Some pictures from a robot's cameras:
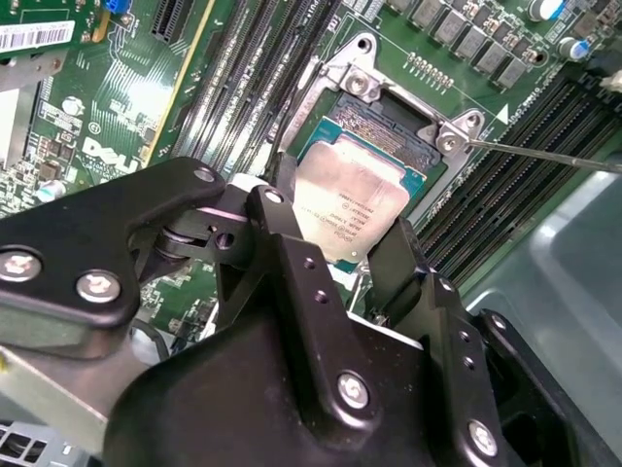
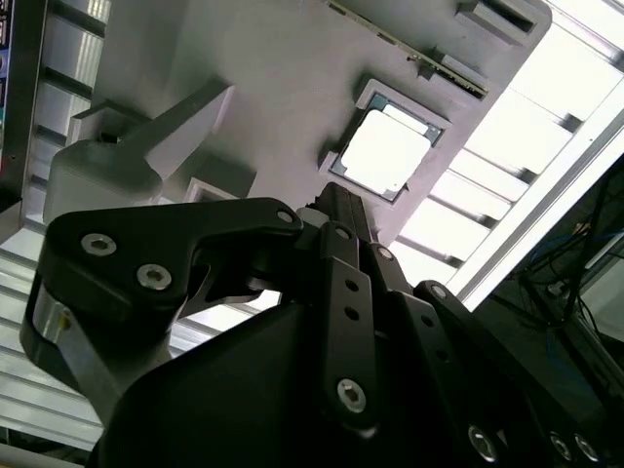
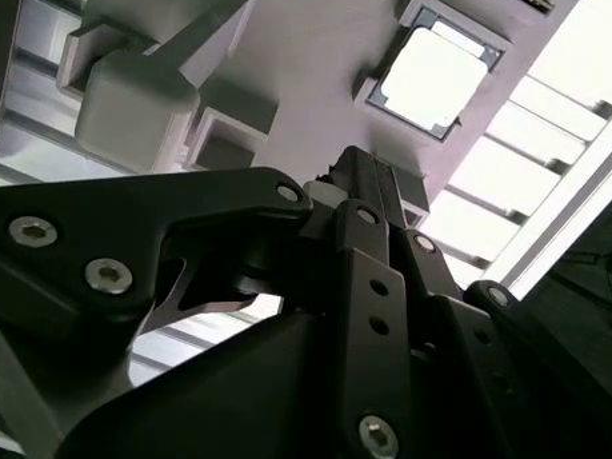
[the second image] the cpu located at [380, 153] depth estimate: 0.230 metres
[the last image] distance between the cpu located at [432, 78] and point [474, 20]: 0.033 metres
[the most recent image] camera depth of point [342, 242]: 0.110 metres
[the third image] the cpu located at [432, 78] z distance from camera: 0.260 metres
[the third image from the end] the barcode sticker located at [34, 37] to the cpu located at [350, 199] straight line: 0.110 metres
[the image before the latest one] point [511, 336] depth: 1.426 metres
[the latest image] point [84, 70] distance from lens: 0.263 metres
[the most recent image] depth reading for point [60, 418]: 0.067 metres
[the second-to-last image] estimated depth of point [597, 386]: 0.860 metres
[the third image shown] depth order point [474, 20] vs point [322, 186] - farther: point [474, 20]
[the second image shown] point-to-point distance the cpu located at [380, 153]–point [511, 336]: 1.456 metres
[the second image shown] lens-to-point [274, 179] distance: 0.258 metres
